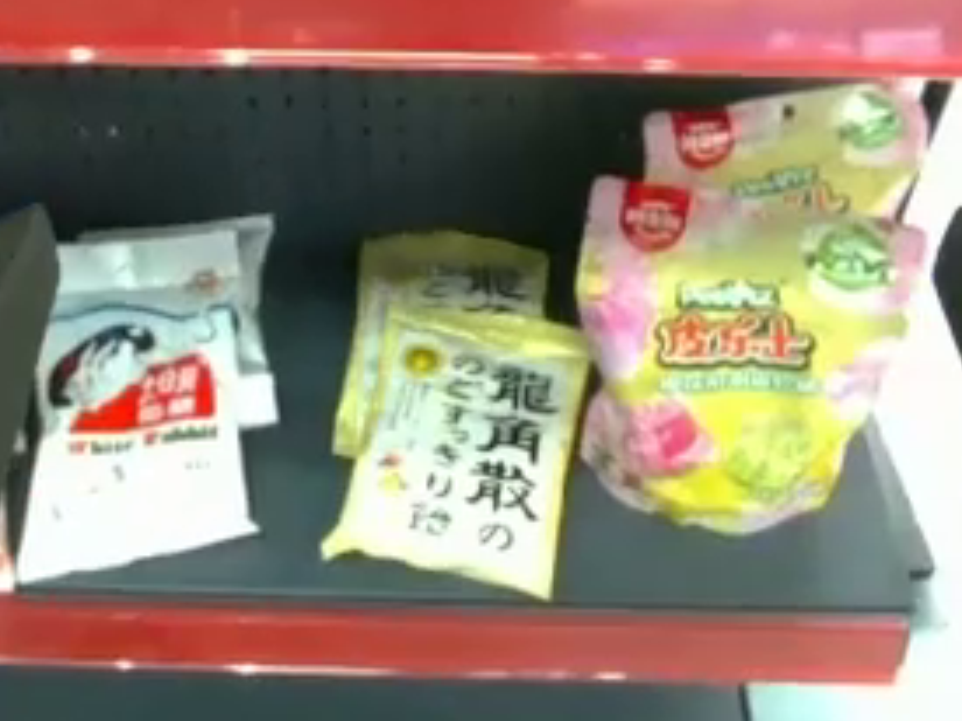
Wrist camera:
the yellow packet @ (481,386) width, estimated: 12 centimetres.
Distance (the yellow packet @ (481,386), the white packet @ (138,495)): 22 centimetres.
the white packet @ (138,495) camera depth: 68 centimetres.
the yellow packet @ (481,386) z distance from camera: 72 centimetres.
